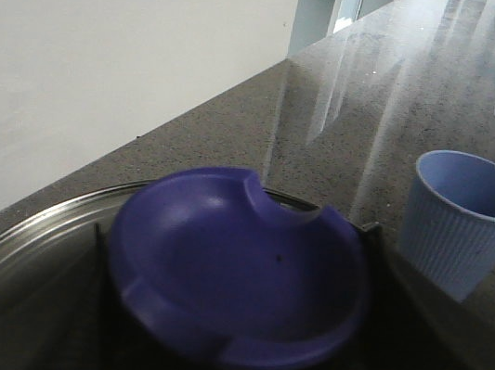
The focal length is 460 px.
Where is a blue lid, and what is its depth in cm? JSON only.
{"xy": [235, 272], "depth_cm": 11.6}
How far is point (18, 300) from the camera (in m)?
0.161
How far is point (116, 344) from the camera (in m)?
0.097
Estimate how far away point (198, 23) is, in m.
0.517
